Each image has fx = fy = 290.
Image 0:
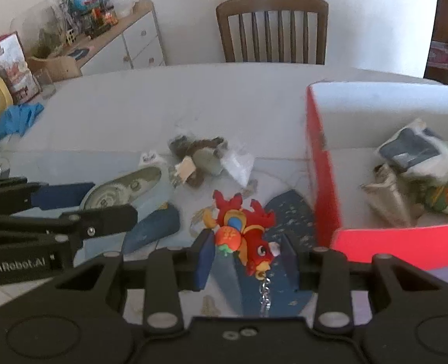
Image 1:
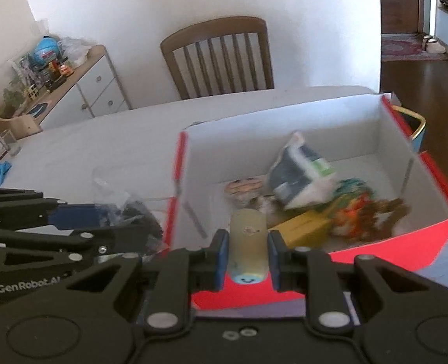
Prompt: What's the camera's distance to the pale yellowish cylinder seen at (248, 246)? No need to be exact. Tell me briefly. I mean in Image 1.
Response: Roughly 13 cm from the viewpoint.

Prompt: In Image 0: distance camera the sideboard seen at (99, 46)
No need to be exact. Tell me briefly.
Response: Roughly 86 cm from the viewpoint.

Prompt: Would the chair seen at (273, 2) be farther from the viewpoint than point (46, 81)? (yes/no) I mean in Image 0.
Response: Yes.

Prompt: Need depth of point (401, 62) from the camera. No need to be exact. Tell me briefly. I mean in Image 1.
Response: Depth: 199 cm.

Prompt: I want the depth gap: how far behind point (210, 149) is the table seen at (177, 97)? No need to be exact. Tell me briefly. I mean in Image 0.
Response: 17 cm behind.

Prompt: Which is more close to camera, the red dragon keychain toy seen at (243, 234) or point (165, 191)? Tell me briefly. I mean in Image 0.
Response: Closer: the red dragon keychain toy seen at (243, 234)

